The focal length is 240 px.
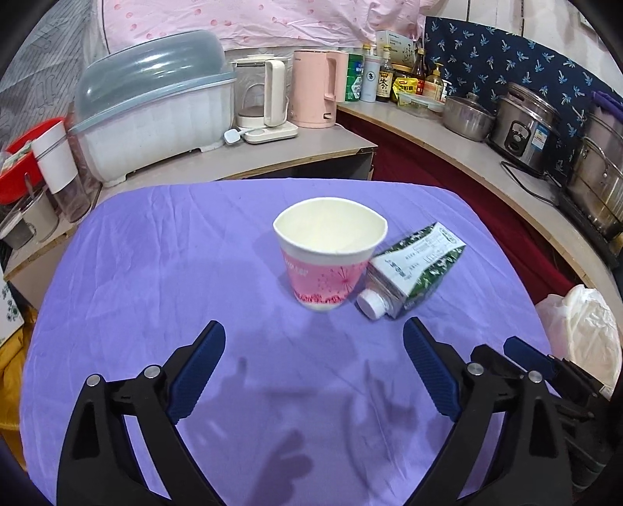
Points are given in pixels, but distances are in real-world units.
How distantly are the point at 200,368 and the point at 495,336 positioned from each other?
0.272m

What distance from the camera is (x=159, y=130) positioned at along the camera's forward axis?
375mm

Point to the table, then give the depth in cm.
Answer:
(155,272), 21.5 cm

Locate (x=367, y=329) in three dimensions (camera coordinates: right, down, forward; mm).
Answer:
(48, 67, 199)

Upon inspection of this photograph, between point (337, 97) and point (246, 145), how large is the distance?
27.8cm

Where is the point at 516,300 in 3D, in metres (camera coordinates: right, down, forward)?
(0.269, 0.063, 0.226)

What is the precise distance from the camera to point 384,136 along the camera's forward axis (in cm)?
59.5

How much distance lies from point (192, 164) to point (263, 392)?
47.2 cm

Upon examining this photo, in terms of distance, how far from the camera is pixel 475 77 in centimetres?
64.5

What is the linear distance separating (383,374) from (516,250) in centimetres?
47.9

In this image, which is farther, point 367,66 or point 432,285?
point 367,66

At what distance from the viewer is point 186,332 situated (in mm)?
178

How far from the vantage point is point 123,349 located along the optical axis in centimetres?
15.3

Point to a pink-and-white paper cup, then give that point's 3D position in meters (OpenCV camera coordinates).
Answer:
(327,268), at (0.010, 0.011, 0.162)

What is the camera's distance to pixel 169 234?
253 millimetres

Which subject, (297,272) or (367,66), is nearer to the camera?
(297,272)

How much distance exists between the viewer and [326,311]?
208 millimetres

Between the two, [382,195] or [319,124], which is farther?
[319,124]

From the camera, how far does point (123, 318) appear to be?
0.173 m
